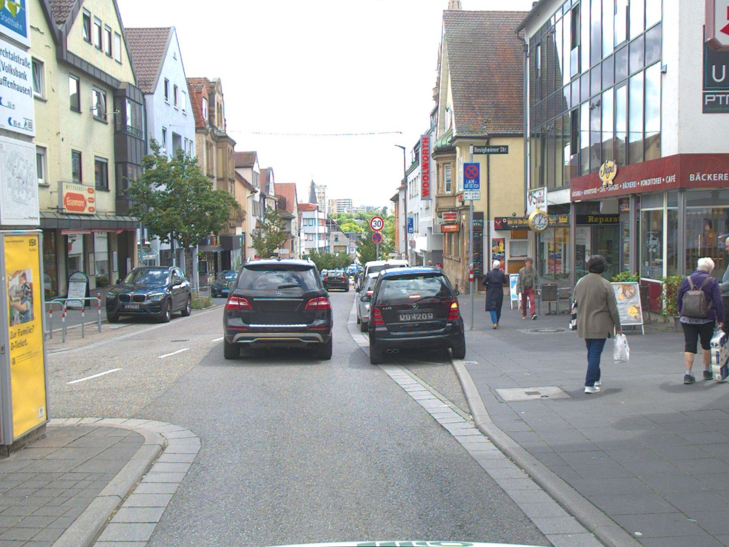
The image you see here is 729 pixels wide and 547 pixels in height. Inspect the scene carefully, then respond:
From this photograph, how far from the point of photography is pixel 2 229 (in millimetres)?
6016

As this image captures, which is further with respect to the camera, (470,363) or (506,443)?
(470,363)

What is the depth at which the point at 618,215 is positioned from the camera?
23.9 m

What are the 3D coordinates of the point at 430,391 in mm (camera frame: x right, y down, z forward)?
(874, 1472, 9654)

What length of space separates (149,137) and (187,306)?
52.7 feet

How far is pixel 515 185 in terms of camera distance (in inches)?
1398

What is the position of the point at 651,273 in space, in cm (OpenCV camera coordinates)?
(720, 0, 1833)

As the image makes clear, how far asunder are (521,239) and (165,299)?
746 inches

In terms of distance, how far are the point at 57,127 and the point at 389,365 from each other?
19.6 m

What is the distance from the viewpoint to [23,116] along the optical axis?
6323mm

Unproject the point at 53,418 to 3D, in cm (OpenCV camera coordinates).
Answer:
(-285, 126, 678)

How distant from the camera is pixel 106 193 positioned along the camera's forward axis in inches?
1243

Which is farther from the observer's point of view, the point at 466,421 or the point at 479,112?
the point at 479,112

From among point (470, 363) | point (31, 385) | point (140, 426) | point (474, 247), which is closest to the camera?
point (31, 385)

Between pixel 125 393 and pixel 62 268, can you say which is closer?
pixel 125 393

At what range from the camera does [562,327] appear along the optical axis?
58.2ft

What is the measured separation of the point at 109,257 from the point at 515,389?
87.6 ft

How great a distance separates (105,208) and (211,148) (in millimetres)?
22939

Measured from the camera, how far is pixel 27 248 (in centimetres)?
638

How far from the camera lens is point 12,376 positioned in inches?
238

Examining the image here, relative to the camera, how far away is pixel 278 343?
12134 millimetres

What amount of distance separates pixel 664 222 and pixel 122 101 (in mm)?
24978

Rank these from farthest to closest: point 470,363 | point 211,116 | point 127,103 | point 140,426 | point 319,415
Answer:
point 211,116, point 127,103, point 470,363, point 319,415, point 140,426
